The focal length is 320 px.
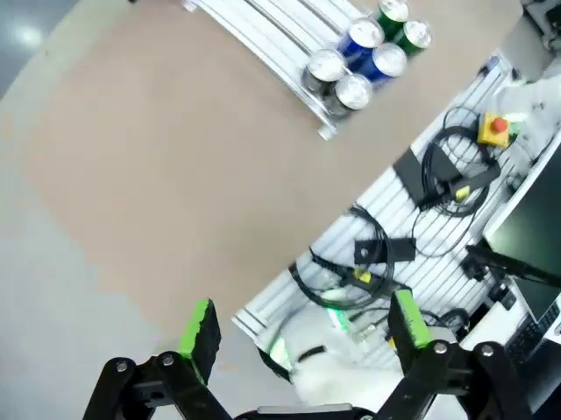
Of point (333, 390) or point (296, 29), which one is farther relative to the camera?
point (296, 29)

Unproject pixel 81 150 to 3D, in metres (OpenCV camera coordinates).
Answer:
(-0.384, -0.121, 0.520)

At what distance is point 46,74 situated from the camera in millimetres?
501

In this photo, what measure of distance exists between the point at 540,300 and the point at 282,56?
0.923 meters

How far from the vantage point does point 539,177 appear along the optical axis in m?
0.660

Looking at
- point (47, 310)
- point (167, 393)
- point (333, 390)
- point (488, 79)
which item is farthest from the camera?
point (47, 310)

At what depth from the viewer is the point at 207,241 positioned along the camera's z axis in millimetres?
552

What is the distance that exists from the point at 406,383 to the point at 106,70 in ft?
2.147

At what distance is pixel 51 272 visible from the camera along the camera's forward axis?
928 millimetres

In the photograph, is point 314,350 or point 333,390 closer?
point 333,390

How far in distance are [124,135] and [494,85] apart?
36.42 inches

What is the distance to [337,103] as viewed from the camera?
432mm

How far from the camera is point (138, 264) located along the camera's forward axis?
552mm

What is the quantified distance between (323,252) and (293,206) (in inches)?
8.26

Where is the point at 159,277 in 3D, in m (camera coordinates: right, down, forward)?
(-0.225, 0.121, 0.557)

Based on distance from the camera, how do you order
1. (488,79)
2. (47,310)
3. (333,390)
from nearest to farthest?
(333,390)
(488,79)
(47,310)

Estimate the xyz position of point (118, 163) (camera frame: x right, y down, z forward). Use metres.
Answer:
(-0.297, -0.093, 0.527)

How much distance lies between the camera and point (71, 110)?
509 mm

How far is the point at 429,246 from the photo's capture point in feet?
2.368

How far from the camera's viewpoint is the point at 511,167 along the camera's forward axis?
0.705 m

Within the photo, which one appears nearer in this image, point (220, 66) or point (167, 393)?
point (167, 393)

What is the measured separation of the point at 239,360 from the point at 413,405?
1012 mm

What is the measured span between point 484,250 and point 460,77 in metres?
0.376
